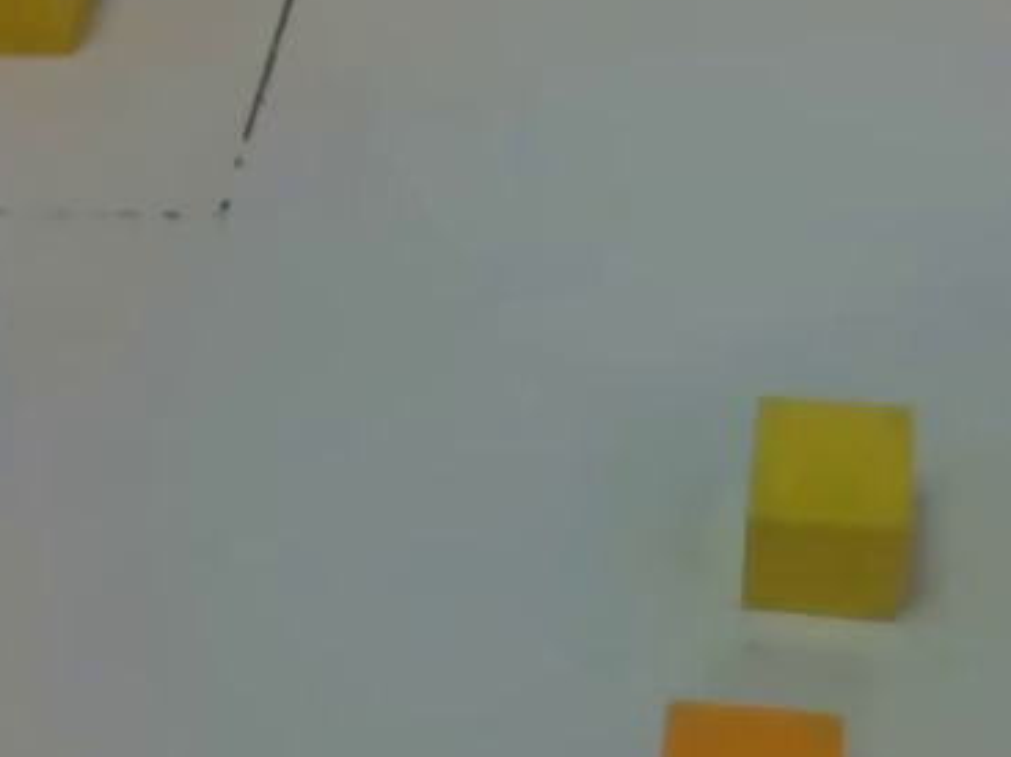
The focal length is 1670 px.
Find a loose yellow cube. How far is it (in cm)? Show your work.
Location: (827, 505)
Edge pixels: (821, 616), (839, 402)
Span in the image = √((839 − 821)² + (616 − 402)²) = 215 px
Physical span ≈ 5.6 cm
Depth = focal length × physical span / span in the image = 1670 × 5.6 / 215 = 43.5 cm
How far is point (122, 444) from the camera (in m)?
0.481
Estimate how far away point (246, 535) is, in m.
0.459
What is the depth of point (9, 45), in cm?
59.1
